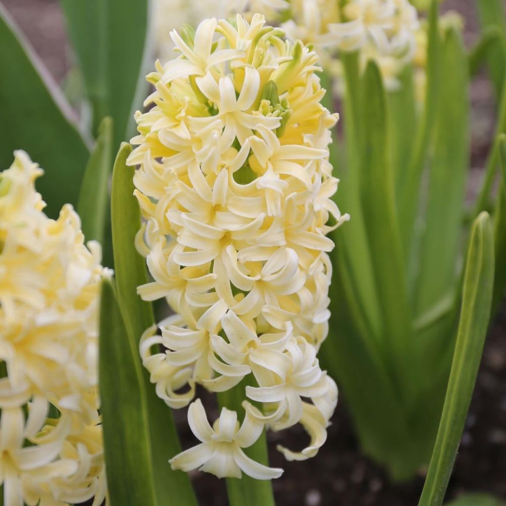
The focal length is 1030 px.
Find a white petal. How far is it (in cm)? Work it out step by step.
Location: (256, 467)
Endpoints: (233, 457), (279, 477)
Span in pixels = sqrt((279 - 233)^2 + (477 - 457)^2) = 50 px
True span ≈ 1.5 cm
Depth = focal length * true span / span in pixels = 1030 * 1.5 / 50 = 30.9 cm
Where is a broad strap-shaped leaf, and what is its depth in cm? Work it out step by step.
Location: (385, 228)
Endpoints: (367, 66), (405, 398)
Span in pixels = sqrt((405 - 367)^2 + (398 - 66)^2) = 334 px
True span ≈ 14.3 cm
Depth = focal length * true span / span in pixels = 1030 * 14.3 / 334 = 44.1 cm
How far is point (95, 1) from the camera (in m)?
0.546
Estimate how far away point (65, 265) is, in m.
0.277
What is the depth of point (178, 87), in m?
0.311
